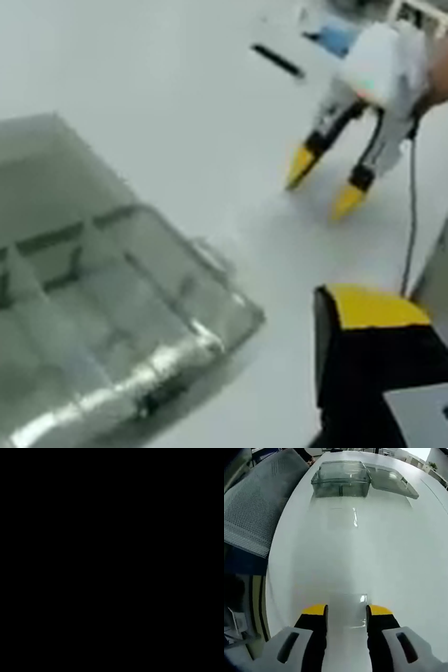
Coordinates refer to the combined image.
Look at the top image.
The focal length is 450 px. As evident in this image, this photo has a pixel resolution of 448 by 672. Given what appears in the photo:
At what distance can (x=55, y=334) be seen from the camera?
244mm

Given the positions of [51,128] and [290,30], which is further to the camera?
[290,30]

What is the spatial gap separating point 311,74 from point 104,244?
65.0cm

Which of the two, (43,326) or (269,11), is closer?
(43,326)

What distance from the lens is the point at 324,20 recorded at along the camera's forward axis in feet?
4.187

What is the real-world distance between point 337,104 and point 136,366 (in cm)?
30.5

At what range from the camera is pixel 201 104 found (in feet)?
1.795

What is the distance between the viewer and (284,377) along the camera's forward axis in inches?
11.90

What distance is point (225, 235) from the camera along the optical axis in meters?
0.387

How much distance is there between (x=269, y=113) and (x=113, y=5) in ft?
1.191

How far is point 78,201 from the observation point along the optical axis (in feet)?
0.985

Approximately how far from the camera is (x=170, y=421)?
0.813ft

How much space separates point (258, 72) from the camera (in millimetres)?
707

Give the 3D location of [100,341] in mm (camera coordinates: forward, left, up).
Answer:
(267, 72, -76)

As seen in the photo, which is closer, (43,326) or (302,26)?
(43,326)

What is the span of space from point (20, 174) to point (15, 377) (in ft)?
0.499

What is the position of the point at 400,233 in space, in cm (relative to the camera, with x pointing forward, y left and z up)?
(49.7, -20.5, -2.1)
